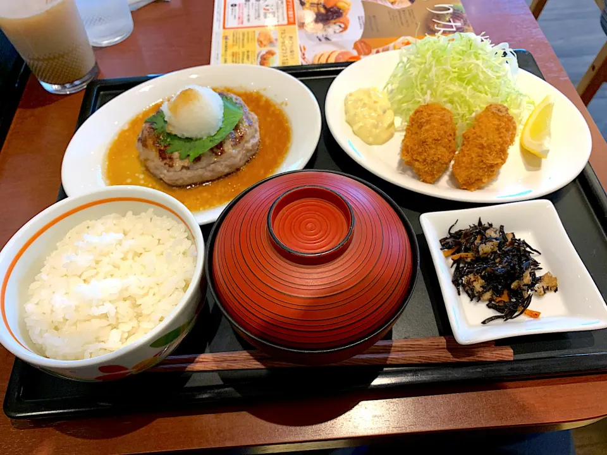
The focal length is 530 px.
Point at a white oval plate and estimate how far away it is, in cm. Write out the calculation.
Location: (516, 166)
Edges: (326, 117), (584, 164)
Span in the image = sqrt((584 - 326)**2 + (164 - 117)**2) = 262 px
Actual span ~ 20.0 cm
Depth = focal length * actual span / span in the image = 530 * 20.0 / 262 = 40.5 cm
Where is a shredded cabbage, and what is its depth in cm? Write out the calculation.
Location: (456, 78)
Edges: (391, 76), (515, 81)
Span in the image = sqrt((515 - 391)**2 + (81 - 76)**2) = 124 px
Actual span ~ 10.3 cm
Depth = focal length * actual span / span in the image = 530 * 10.3 / 124 = 44.0 cm
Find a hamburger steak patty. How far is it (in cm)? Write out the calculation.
Location: (205, 161)
Edges: (146, 166), (258, 137)
Span in the image = sqrt((258 - 146)**2 + (166 - 137)**2) = 116 px
Actual span ~ 9.0 cm
Depth = focal length * actual span / span in the image = 530 * 9.0 / 116 = 41.1 cm
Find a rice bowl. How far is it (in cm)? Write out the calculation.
Location: (108, 284)
Edges: (32, 339), (185, 230)
Span in the image = sqrt((185 - 32)**2 + (339 - 230)**2) = 188 px
Actual span ~ 10.5 cm
Depth = focal length * actual span / span in the image = 530 * 10.5 / 188 = 29.6 cm
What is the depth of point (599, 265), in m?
0.351
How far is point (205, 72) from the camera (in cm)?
46.6
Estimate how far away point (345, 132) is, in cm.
41.5
